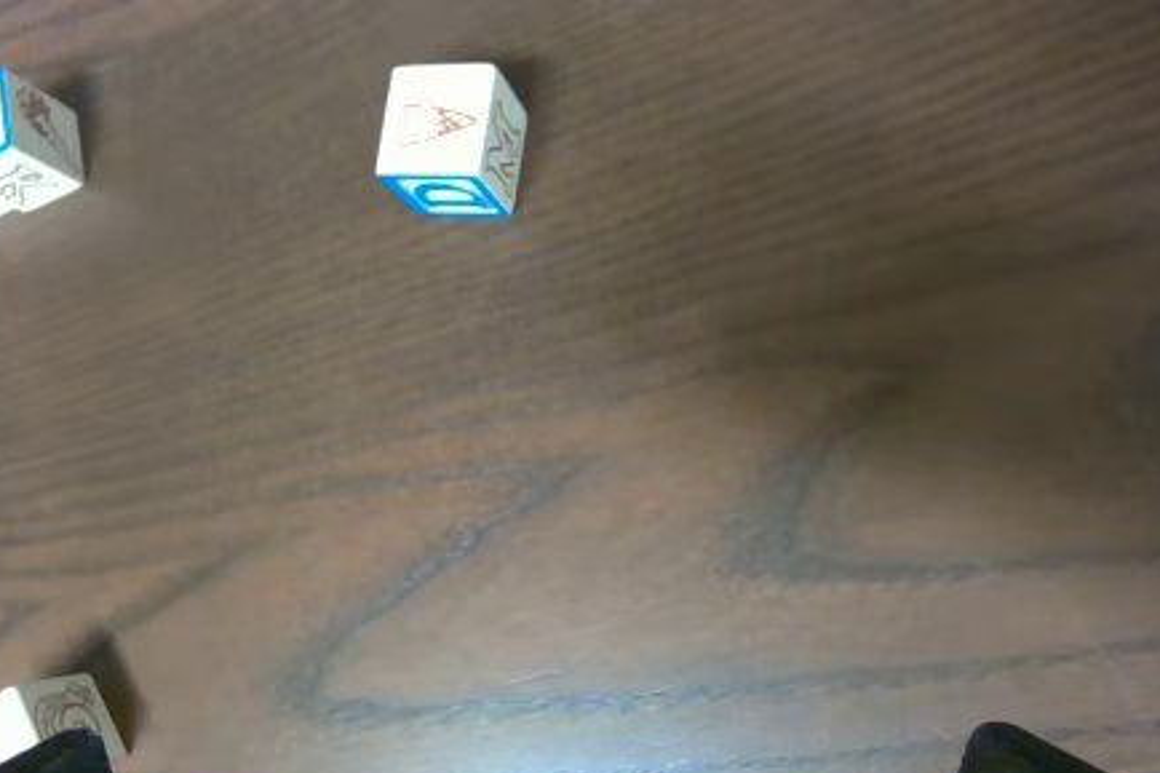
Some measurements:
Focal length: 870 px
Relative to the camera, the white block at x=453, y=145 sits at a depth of 22.3 cm.
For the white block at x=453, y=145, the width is 3.8 cm.
